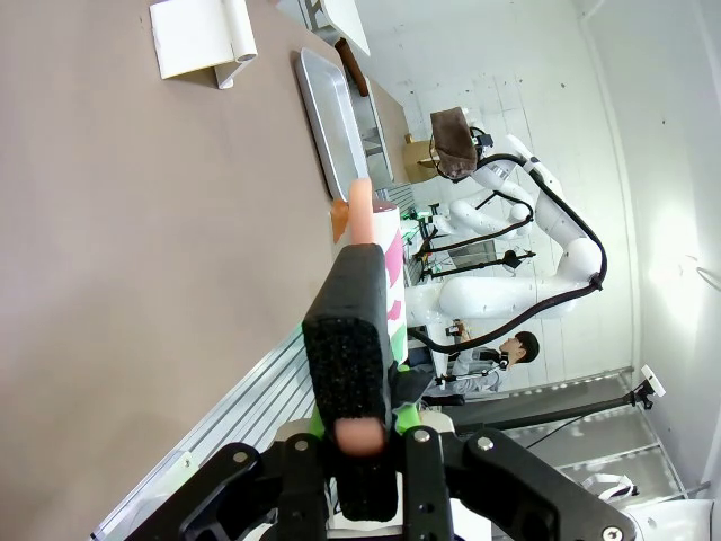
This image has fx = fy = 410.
The direct distance between the spot at pixel (73, 513) and the black sponge at (347, 365) works out to 0.269 m.
Measured from the camera, the black sponge at (347, 365) is 0.099 m away.
From the lens, the spot at pixel (73, 513) is about 0.205 m away.
Measured point to point, the spot at pixel (400, 152) and the spot at pixel (144, 20) are 2.380 m apart.
